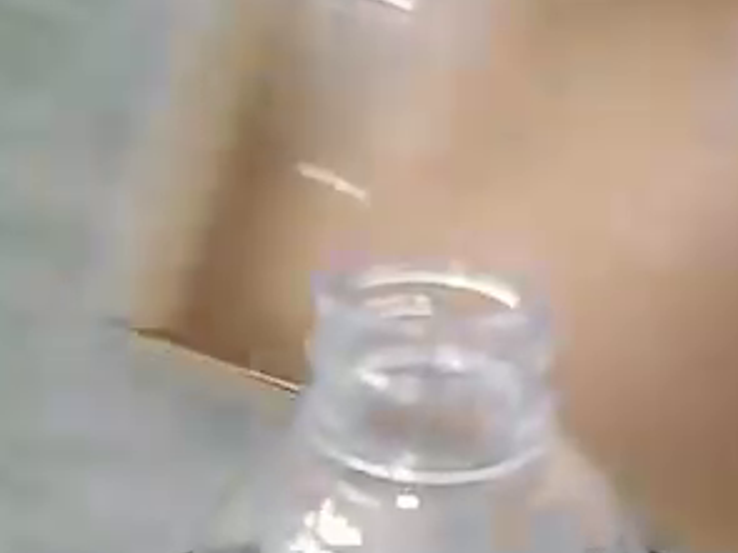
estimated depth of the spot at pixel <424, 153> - 0.299 metres
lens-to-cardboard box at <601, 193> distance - 0.298 metres
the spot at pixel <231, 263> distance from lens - 0.287 metres
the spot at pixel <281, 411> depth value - 0.275 metres
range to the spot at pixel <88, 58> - 0.302 metres
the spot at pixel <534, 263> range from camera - 0.292 metres
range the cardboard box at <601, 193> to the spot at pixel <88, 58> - 0.136 metres
